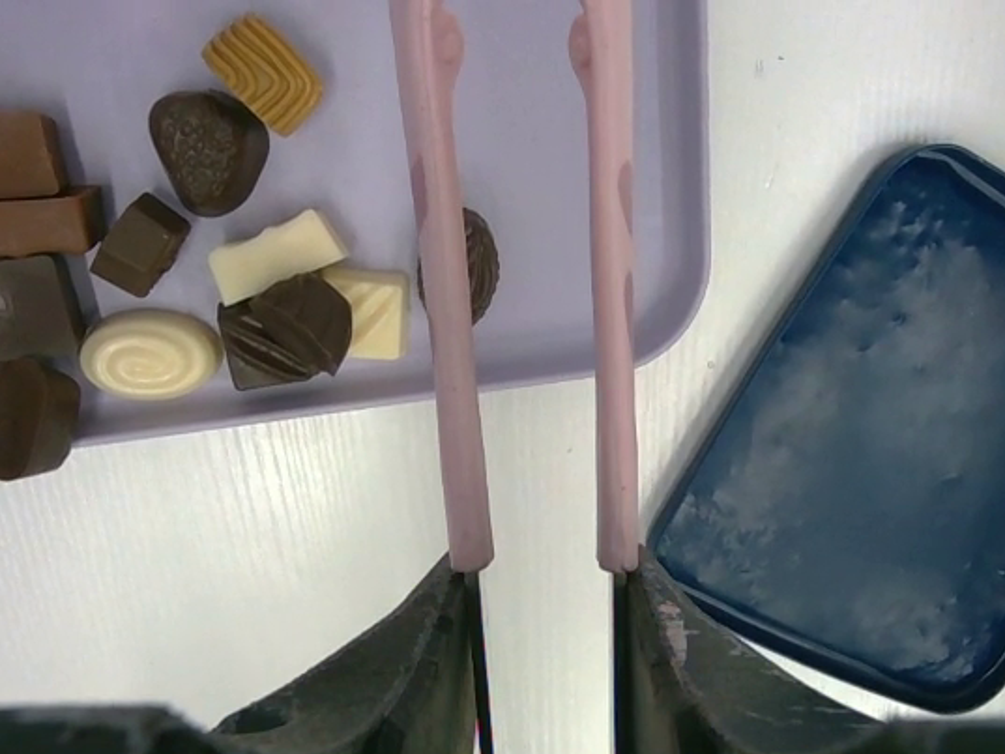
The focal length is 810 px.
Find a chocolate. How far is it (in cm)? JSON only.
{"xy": [152, 352], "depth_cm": 23.3}
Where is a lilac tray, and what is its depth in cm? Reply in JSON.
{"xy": [90, 57], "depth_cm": 21.5}
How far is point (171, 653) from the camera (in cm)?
28.5
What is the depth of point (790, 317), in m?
0.28
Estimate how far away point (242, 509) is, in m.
0.27
